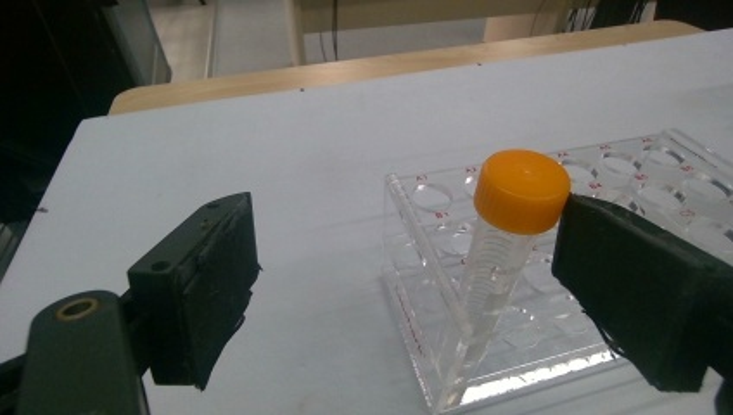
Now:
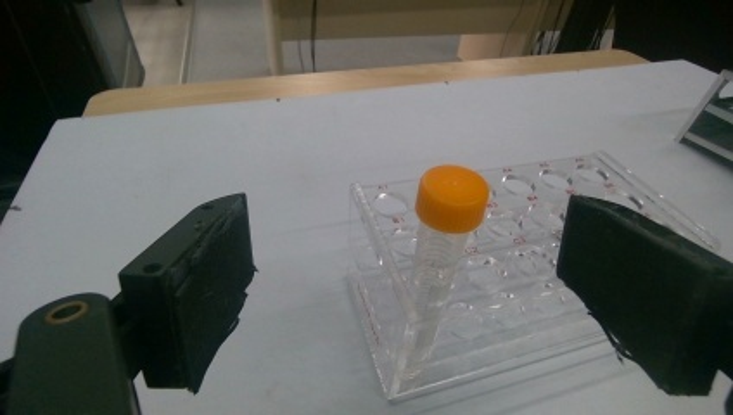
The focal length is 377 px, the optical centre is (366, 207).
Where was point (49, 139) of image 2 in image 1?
[74, 139]
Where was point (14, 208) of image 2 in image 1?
[41, 210]
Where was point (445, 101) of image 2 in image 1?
[478, 83]
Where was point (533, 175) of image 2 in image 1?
[593, 159]
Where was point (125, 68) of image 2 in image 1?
[153, 68]
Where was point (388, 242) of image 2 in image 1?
[431, 240]
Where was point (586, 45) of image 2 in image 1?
[625, 19]
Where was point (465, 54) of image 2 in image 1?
[493, 36]
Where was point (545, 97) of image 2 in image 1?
[589, 75]
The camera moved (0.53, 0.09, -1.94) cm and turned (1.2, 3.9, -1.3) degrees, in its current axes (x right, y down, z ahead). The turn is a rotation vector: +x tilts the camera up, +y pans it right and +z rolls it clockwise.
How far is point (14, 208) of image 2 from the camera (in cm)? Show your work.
Match in image 1: (41, 210)
Lens distortion: small
With the camera's turn undone = (41, 210) rotated by (-1.2, -3.9, 1.3) degrees = (-7, 210)
Parallax in x = -7 − 14 = -21 px
Pixels from centre = -7 − 366 = -373 px
Depth = (focal length × move right − pixels from centre × move ahead) / parallax = (377 × 0.53 − (-373) × (-1.94)) / (-21) = (199.81 − 723.62) / (-21) = -523.81 / (-21) = 24.9 cm
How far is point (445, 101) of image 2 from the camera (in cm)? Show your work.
Match in image 1: (478, 83)
Lens distortion: small
With the camera's turn undone = (478, 83) rotated by (-1.2, -3.9, 1.3) degrees = (453, 96)
Parallax in x = 453 − 445 = 8 px, too small to triangulate
Depth by eye ≈ 41.5 cm
